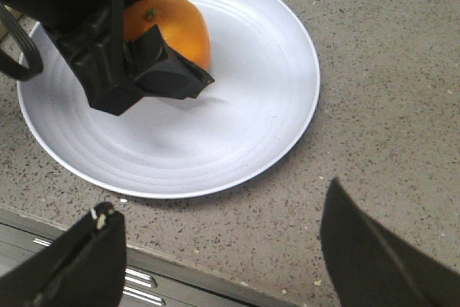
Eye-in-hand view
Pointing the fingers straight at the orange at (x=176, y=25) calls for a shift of 1.2 in to the left and 1.7 in up.
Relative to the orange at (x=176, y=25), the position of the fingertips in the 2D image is lower.
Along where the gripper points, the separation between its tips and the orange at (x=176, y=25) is 6.9 in.
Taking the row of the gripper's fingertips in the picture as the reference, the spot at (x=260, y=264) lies below it.
